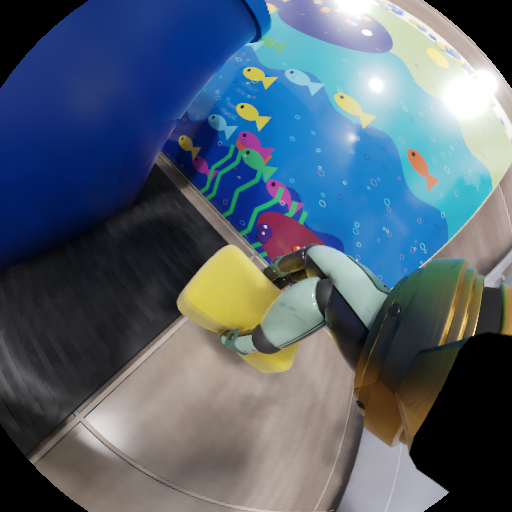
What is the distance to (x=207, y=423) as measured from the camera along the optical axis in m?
0.124

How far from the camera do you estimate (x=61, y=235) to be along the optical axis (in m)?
0.112

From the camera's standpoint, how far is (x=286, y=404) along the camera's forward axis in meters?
0.184

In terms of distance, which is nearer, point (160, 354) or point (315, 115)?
point (160, 354)

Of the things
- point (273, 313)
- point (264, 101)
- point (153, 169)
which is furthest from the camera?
point (153, 169)

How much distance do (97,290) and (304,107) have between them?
0.348 meters

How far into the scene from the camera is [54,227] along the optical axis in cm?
9.8

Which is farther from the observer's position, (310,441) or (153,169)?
(153,169)

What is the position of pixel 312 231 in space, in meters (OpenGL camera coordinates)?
(0.087, 0.038, -0.273)

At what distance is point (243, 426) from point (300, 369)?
0.125 meters

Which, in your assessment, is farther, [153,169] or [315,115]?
[153,169]

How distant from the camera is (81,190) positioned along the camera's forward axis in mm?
104

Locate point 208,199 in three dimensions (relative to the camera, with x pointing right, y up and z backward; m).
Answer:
(-0.088, 0.104, -0.322)

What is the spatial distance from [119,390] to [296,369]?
0.743ft

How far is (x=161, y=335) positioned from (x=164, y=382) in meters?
0.048

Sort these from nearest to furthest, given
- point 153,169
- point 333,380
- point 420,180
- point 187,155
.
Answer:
1. point 420,180
2. point 333,380
3. point 153,169
4. point 187,155

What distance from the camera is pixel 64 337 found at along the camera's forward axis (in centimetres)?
8.6

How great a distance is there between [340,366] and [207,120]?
1.728 ft

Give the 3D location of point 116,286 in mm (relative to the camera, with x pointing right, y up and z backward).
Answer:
(-142, -31, -148)

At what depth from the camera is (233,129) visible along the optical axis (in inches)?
10.08

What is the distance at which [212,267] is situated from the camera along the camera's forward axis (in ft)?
0.402

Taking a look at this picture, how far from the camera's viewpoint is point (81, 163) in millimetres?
84

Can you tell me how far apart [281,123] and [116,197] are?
247mm
